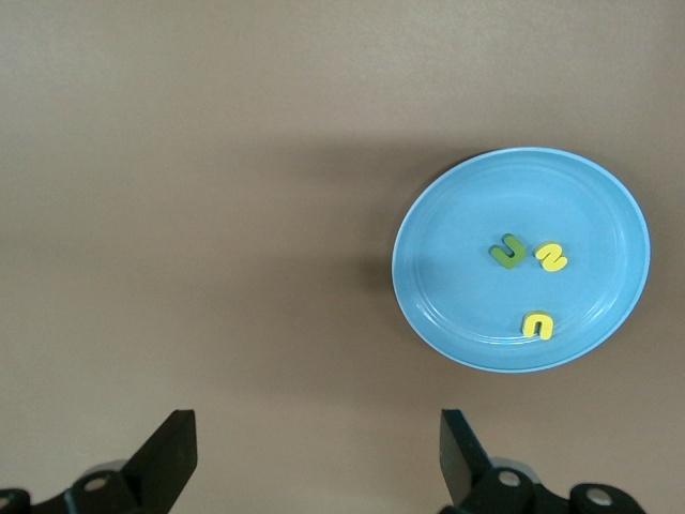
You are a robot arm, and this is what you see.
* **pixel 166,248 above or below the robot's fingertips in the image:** above
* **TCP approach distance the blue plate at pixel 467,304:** 210 millimeters
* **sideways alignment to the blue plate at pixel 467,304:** right by 119 millimeters
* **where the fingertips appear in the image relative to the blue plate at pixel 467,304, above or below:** below
